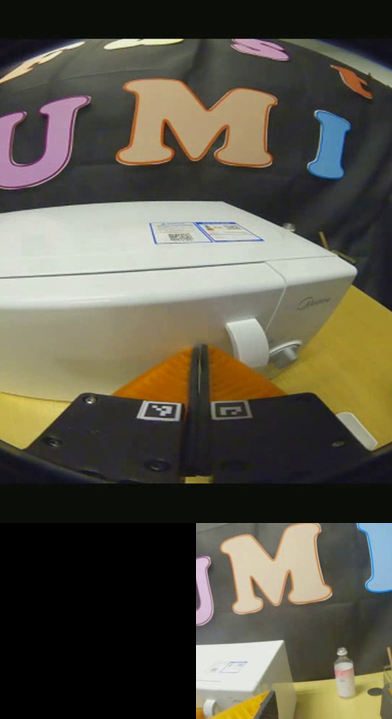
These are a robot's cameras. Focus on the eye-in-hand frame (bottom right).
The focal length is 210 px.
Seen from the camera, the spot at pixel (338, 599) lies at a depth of 71 cm.
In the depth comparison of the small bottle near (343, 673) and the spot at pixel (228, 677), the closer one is the spot at pixel (228, 677).
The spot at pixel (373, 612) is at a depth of 70 cm.
